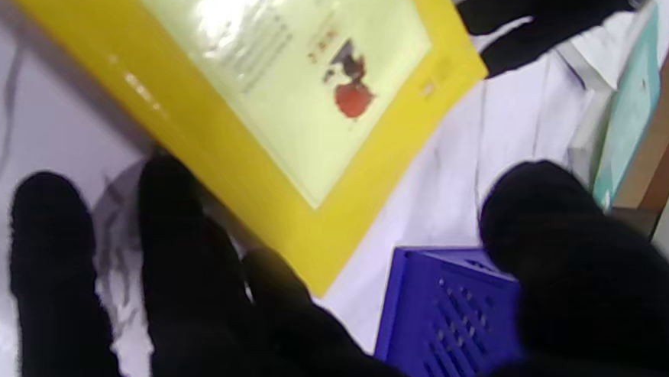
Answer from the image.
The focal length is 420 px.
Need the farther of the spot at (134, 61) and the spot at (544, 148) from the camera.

The spot at (544, 148)

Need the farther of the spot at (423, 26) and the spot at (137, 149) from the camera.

The spot at (423, 26)

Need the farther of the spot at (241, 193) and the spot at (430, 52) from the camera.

The spot at (430, 52)

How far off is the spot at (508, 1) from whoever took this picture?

218 millimetres

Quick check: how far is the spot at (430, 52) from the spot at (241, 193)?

125 millimetres

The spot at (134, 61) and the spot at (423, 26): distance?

144 millimetres

